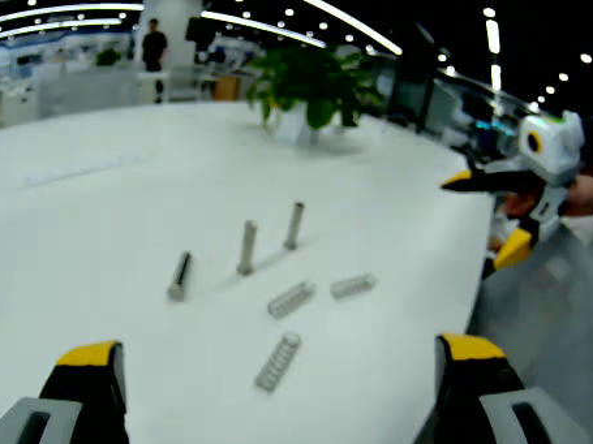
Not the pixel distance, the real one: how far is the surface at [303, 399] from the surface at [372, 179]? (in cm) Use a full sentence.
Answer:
The real-world distance between the surface at [303, 399] and the surface at [372, 179] is approximately 52.7 cm.
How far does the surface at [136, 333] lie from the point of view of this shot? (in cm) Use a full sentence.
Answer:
The photo places the surface at [136, 333] at a depth of 18.1 cm.
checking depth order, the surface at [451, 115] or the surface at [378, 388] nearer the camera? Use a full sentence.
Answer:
Comparing the surface at [451, 115] and the surface at [378, 388], the smaller distance from the camera belongs to the surface at [378, 388].
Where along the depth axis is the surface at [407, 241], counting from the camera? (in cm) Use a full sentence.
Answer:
The distance from the camera to the surface at [407, 241] is 40.3 cm.
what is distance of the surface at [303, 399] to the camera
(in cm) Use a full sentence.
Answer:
From the lens, the surface at [303, 399] is about 17.2 cm away.
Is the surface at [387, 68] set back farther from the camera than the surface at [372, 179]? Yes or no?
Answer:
Yes
